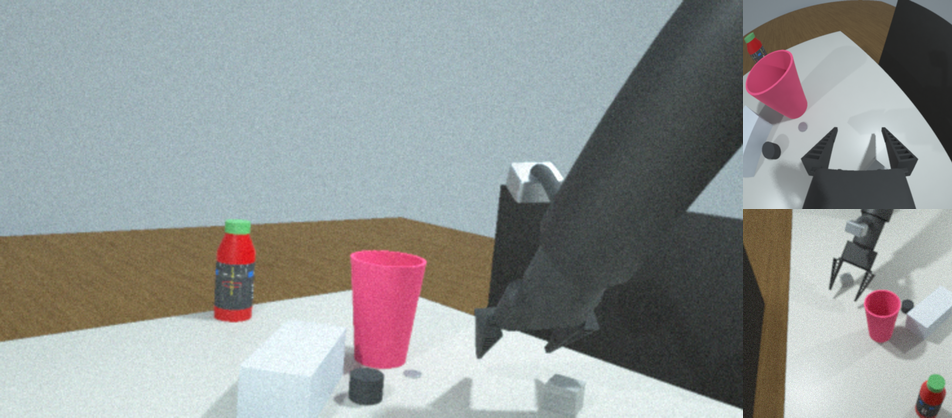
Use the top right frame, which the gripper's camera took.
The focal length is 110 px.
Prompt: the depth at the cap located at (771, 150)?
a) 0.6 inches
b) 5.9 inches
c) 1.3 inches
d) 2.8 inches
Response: b) 5.9 inches

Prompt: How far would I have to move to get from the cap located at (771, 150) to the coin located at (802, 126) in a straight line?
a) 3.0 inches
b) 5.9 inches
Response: a) 3.0 inches

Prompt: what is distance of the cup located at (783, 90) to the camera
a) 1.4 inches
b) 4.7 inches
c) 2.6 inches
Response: b) 4.7 inches

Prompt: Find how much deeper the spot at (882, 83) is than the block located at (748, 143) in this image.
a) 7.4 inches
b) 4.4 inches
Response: b) 4.4 inches

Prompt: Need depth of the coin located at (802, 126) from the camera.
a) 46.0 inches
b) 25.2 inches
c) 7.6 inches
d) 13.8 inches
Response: c) 7.6 inches

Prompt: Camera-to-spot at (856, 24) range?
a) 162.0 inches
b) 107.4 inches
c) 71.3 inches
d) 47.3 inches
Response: c) 71.3 inches

